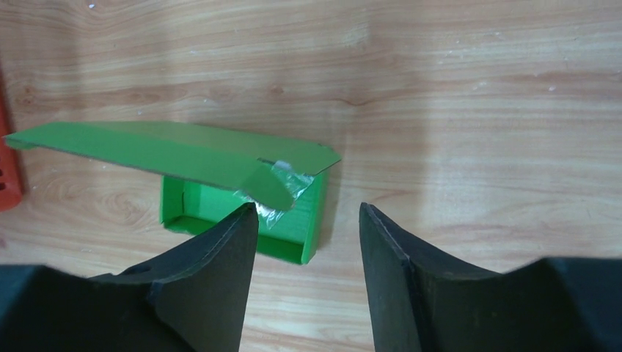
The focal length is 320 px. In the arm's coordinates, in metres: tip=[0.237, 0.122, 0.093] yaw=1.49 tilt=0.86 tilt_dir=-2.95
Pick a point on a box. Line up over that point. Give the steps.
Box: at (213, 161)
Where the gripper would land: (336, 192)
Error right in the image ≈ -0.029 m
Error up in the image ≈ 0.024 m
Image right, in the arm's axes = (cos(yaw), sin(yaw)) = (cos(1.49), sin(1.49)) = (0.081, 0.997)
Image up, in the arm's axes = (-sin(yaw), cos(yaw)) = (-0.997, 0.081)
Move = error right · image right + error up · image up = -0.029 · (0.081, 0.997) + 0.024 · (-0.997, 0.081) = (-0.026, -0.027) m
Target = tip + move = (0.237, 0.122) + (-0.026, -0.027) = (0.211, 0.095) m
Length of the move = √((-0.026)² + (-0.027)²) = 0.037 m
Lined up to begin with (within 0.02 m)? 0.037 ≥ 0.02, so no
